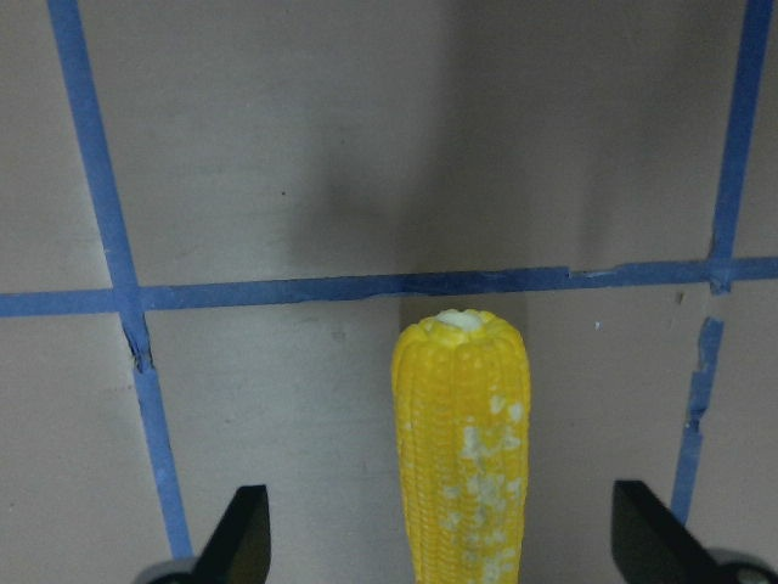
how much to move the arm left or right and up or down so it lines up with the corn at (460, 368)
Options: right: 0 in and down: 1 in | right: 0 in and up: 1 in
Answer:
right: 0 in and up: 1 in
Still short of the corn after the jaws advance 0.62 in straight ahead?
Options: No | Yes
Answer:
Yes
